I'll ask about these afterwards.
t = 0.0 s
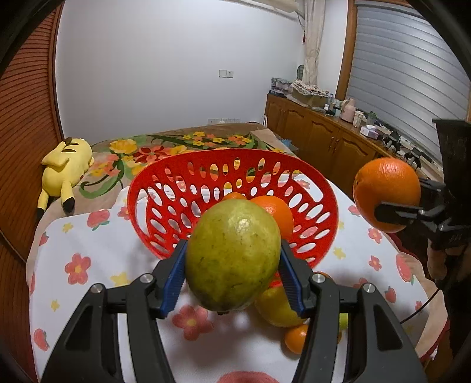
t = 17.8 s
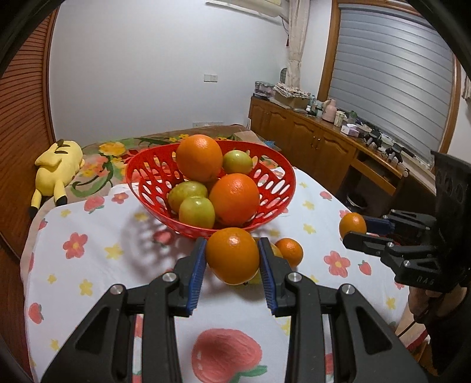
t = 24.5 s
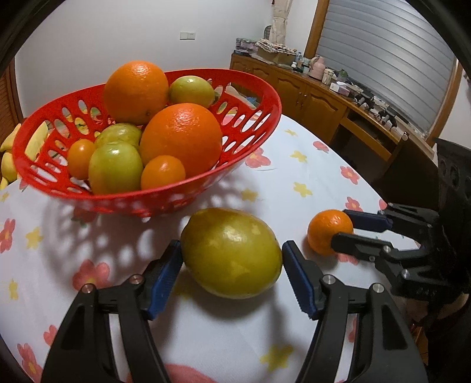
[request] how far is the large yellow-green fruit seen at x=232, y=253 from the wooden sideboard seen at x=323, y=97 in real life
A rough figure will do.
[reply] ~142cm
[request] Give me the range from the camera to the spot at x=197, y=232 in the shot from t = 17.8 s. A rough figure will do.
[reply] ~18cm
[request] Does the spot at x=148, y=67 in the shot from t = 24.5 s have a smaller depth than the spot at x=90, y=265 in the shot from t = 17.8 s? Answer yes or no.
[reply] Yes
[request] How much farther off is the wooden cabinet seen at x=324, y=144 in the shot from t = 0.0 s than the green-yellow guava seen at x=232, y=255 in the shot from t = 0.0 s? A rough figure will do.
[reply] ~135cm
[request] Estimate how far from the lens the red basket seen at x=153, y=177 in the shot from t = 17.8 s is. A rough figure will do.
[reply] ~27cm
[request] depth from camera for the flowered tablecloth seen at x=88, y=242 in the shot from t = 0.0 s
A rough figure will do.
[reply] ~21cm
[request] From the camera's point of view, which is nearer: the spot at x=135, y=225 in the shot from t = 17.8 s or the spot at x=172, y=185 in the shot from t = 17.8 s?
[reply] The spot at x=135, y=225 in the shot from t = 17.8 s
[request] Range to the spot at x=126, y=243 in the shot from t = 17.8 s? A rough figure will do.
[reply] ~23cm
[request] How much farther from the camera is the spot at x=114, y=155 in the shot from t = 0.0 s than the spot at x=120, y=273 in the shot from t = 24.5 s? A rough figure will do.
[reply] 79cm
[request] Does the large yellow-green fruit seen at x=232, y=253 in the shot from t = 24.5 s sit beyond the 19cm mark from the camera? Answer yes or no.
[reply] No
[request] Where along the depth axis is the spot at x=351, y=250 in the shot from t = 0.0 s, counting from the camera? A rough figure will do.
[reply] ~26cm
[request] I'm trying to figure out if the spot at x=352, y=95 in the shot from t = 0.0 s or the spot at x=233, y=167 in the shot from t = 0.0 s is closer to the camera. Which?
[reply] The spot at x=233, y=167 in the shot from t = 0.0 s
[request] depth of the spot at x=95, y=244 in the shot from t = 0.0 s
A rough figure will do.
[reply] ~21cm
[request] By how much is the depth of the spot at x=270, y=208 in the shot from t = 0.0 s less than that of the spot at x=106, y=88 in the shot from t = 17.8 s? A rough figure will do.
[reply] 104cm
